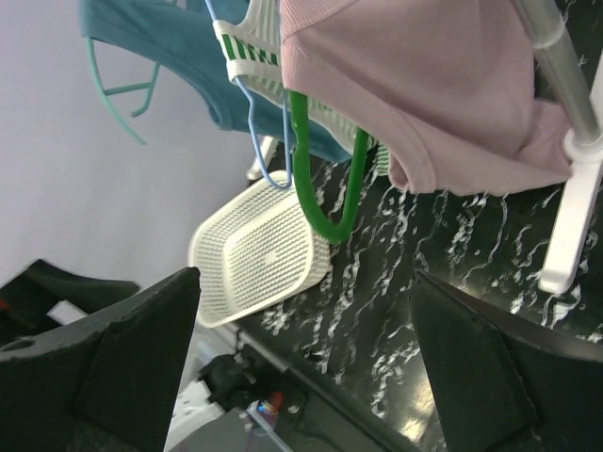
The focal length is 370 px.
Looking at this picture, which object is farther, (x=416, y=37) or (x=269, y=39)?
(x=269, y=39)

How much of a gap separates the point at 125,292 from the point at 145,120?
460 millimetres

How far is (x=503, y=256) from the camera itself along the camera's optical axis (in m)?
0.499

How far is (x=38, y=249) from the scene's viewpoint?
2.177 ft

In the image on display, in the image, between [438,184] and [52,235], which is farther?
[52,235]

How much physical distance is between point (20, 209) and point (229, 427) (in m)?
0.583

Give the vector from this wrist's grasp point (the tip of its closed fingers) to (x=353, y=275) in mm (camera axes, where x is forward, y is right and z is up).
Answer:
(504, 87, -61)

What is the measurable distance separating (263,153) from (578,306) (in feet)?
2.154

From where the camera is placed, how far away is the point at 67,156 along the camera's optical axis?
653mm

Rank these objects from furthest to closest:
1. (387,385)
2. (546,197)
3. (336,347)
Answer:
(336,347) → (387,385) → (546,197)

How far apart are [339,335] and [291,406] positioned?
16.9 centimetres

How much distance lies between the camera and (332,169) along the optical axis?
734mm

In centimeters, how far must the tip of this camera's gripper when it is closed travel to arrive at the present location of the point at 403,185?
25.4

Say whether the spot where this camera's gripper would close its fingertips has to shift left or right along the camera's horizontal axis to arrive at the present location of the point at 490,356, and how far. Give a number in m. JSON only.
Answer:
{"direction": "right", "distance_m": 0.044}

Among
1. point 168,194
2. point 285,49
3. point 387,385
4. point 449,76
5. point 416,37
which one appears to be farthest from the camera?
point 168,194

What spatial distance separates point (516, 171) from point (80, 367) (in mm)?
464

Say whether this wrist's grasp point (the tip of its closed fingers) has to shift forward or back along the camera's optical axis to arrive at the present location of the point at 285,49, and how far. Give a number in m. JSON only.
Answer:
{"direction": "forward", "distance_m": 0.064}

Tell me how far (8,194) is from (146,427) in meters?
0.691

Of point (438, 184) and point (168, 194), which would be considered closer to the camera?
point (438, 184)

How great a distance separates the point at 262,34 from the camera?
1.108 ft

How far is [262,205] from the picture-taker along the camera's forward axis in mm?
798

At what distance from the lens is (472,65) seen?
32.1 centimetres

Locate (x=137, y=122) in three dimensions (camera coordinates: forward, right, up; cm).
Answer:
(71.8, -32.9, 21.0)

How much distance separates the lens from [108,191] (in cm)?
71.9

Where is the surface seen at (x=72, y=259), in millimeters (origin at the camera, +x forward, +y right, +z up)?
(709, -452, -57)

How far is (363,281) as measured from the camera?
637 mm

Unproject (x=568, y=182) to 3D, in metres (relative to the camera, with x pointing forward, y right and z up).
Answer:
(0.447, 0.323, 0.059)
